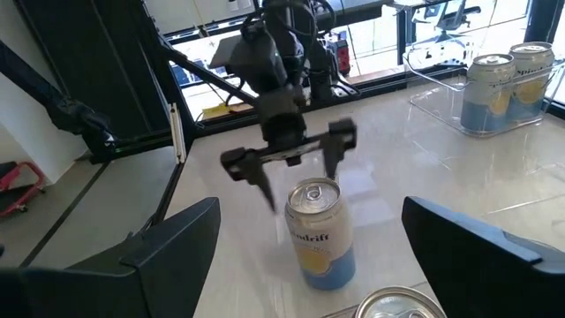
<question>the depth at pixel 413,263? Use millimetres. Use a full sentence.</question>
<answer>Looking through the camera, pixel 413,263 is about 335 mm away.</answer>
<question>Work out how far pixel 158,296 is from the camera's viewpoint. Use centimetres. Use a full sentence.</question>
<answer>The camera sees pixel 158,296 at a depth of 7 cm.</answer>
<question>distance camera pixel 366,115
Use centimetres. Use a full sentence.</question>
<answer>The camera sees pixel 366,115 at a depth of 67 cm.</answer>
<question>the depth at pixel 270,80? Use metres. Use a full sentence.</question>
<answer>The camera sees pixel 270,80 at a depth of 0.36 m.</answer>
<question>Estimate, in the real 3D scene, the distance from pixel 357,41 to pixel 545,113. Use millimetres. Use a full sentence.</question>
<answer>As the crow flies, pixel 357,41 to pixel 545,113 is 2488 mm.</answer>
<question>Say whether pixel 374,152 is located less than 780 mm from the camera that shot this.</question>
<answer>yes</answer>
